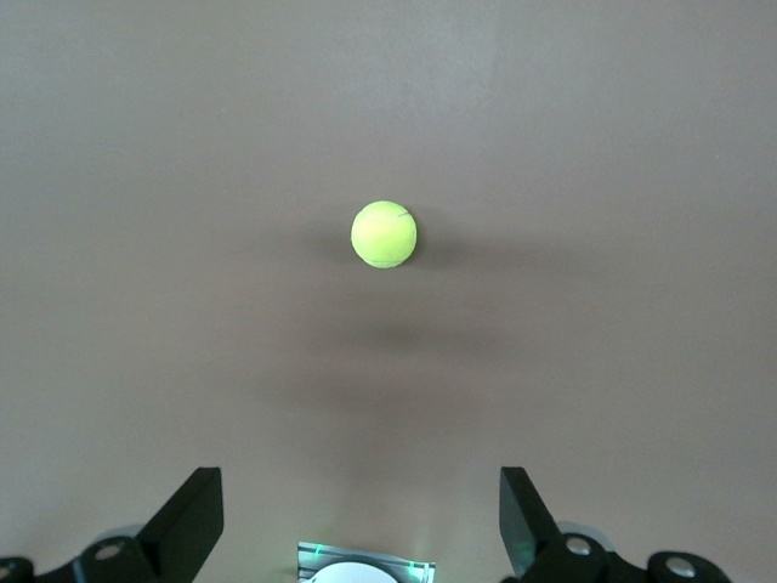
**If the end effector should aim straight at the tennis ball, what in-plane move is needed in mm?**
Right: 2 millimeters / up: 95 millimeters.

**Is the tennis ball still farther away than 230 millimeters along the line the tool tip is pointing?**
Yes.

